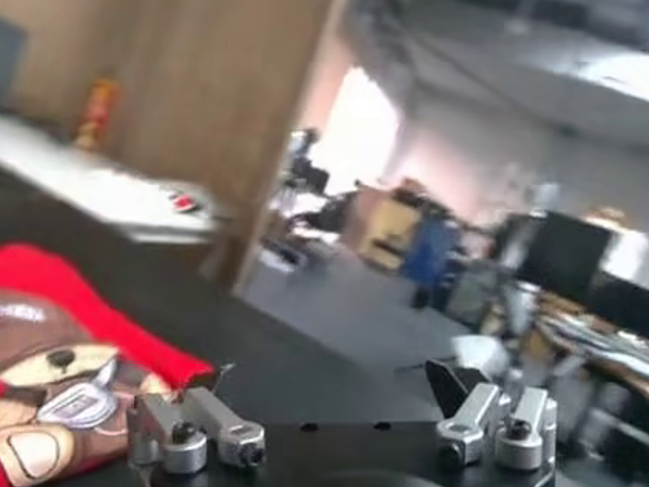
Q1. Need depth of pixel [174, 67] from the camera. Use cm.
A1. ~160.2 cm

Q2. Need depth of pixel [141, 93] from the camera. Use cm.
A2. ~161.6 cm

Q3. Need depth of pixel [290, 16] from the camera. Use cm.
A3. ~148.5 cm

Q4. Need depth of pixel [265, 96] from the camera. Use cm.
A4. ~152.7 cm

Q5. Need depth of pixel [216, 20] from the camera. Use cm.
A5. ~155.5 cm

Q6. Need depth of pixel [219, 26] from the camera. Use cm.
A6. ~155.3 cm

